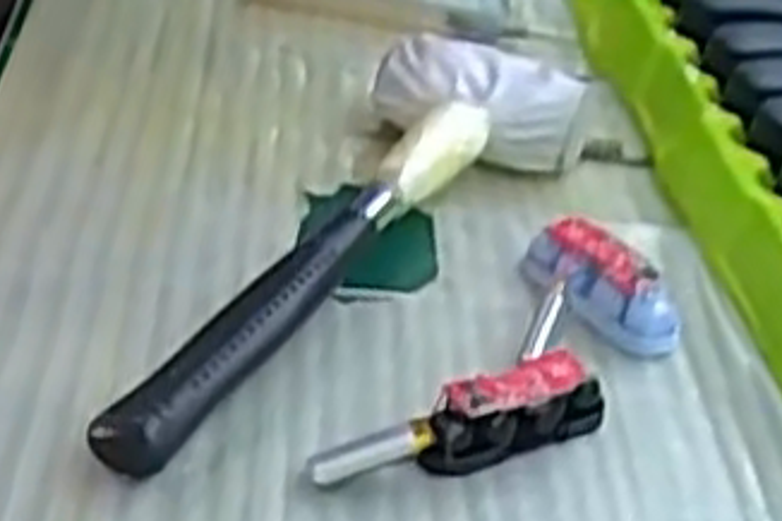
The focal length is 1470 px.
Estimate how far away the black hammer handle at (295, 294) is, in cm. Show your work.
Edge pixels: (104, 465), (488, 112)
Real span ≈ 16.1 cm
Span in pixels = sqrt((488 - 104)^2 + (465 - 112)^2) = 522 px
Depth = focal length * real span / span in pixels = 1470 * 16.1 / 522 = 45.3 cm
